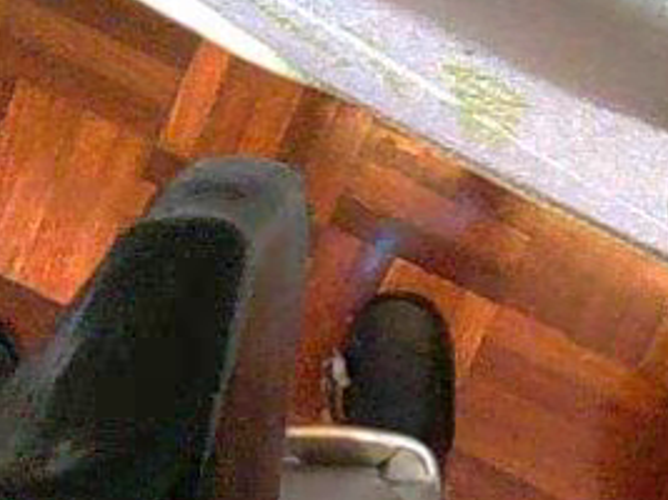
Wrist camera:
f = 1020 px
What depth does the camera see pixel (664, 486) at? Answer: 660 millimetres or so.
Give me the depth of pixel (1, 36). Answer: It's 704 millimetres away.
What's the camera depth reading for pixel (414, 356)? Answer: 639 millimetres.
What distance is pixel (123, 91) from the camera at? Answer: I'd estimate 688 millimetres.
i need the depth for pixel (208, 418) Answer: Approximately 61 millimetres.
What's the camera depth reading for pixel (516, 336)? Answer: 667 millimetres.
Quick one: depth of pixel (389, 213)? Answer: Around 670 millimetres.
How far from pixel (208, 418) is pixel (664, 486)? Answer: Best guess: 659 millimetres.
